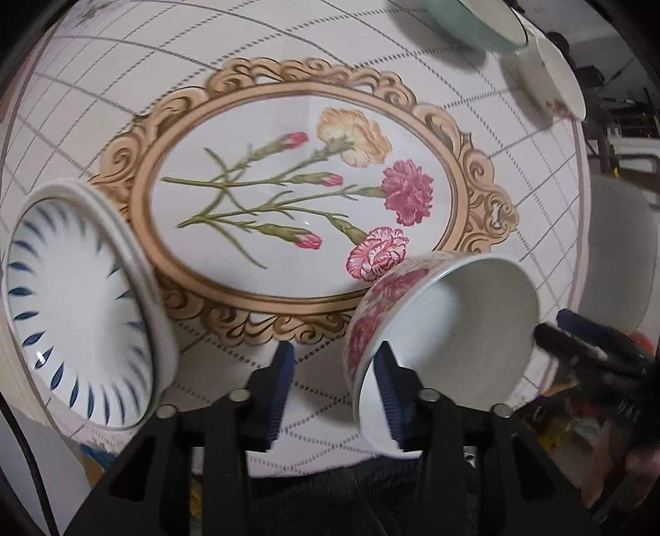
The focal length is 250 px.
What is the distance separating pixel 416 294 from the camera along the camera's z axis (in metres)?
0.10

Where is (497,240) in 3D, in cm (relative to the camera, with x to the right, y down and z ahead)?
(14.7, -3.5, 18.7)

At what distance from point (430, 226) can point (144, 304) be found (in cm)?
18.7

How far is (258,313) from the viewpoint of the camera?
0.528 ft

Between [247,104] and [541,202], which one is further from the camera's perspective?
[541,202]

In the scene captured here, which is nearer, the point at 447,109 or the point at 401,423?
the point at 401,423

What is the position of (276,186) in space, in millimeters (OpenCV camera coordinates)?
(-32, -57, 143)

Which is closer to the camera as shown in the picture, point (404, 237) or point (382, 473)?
point (404, 237)

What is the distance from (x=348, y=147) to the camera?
0.474 feet

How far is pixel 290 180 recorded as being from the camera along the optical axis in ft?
0.47

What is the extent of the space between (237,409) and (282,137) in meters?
0.14

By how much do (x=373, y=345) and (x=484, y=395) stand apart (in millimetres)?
122

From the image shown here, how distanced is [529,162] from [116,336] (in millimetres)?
382

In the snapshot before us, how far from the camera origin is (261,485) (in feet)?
0.67

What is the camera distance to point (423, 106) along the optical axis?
14.6cm

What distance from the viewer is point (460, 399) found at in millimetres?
162

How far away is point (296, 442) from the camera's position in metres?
0.20

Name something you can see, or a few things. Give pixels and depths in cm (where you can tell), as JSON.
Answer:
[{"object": "pale green bowl", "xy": [466, 20]}, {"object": "grey chair", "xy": [619, 247]}, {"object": "printed flower medallion", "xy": [297, 193], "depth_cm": 14.6}, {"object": "white flowered bowl", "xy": [553, 78]}]
